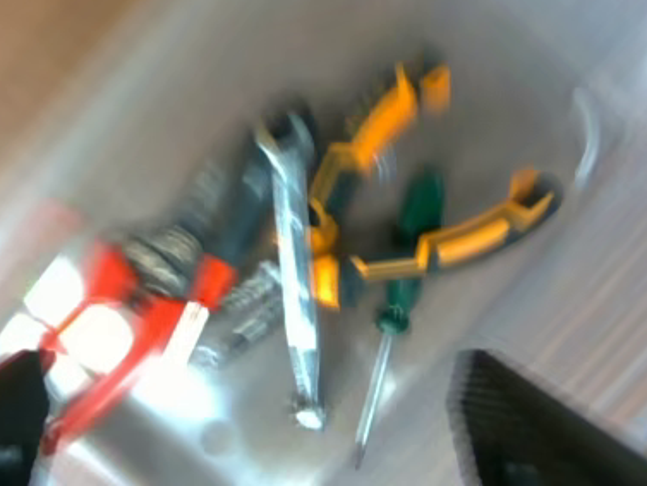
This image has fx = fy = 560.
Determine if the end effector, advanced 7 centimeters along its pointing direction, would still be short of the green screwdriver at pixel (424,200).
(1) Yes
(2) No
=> 1
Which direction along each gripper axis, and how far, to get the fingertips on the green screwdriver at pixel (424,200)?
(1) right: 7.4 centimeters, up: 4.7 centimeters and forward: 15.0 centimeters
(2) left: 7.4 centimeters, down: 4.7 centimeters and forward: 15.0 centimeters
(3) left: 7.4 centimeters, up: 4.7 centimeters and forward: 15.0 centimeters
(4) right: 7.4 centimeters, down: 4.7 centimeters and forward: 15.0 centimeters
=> 4
